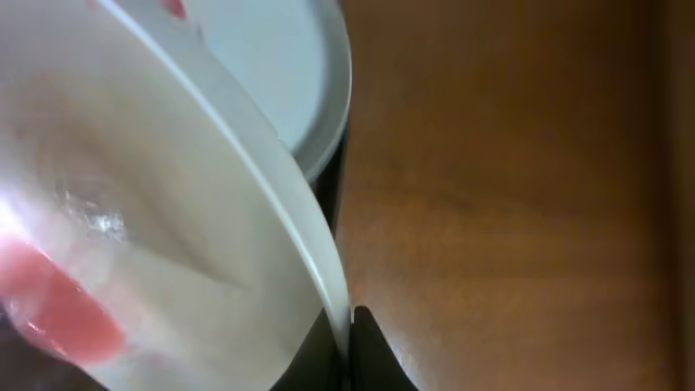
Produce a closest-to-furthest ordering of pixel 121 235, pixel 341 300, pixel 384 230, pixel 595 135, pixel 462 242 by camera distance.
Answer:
1. pixel 341 300
2. pixel 121 235
3. pixel 384 230
4. pixel 462 242
5. pixel 595 135

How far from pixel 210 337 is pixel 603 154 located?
0.497 meters

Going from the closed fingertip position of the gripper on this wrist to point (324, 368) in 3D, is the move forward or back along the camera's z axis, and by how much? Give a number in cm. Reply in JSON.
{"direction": "back", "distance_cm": 3.3}

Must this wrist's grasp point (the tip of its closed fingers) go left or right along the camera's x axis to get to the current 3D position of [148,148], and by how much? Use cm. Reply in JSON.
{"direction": "left", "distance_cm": 5.9}

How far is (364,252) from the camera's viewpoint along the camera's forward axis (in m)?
0.276

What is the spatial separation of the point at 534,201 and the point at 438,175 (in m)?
0.133

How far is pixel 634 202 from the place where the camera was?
1.515 ft

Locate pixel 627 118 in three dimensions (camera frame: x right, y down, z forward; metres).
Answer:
(0.383, -0.102, 0.472)

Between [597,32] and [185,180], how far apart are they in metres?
0.563

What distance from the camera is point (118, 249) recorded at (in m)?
0.128

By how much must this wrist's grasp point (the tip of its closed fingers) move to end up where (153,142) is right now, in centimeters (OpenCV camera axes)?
(-5.7, -5.0, 1.0)

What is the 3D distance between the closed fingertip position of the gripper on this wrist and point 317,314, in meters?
0.014

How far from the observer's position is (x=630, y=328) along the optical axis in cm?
43.2

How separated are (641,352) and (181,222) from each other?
1.858 feet

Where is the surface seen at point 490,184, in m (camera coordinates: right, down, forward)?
(0.143, -0.010, 0.345)

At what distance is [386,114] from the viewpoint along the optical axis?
298mm

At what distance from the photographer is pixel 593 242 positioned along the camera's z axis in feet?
1.356

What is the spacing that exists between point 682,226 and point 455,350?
0.458 metres

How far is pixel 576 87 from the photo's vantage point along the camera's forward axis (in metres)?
0.426

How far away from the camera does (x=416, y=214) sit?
0.302m

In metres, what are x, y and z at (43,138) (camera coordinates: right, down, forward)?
(-0.101, -0.019, 0.118)

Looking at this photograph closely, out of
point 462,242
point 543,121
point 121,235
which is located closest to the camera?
point 121,235

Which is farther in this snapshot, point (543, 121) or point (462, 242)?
point (543, 121)

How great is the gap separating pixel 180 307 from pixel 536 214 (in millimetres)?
359

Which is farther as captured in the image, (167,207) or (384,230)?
(384,230)

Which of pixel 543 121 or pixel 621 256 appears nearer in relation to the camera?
pixel 543 121

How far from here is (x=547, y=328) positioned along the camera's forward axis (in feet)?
1.193
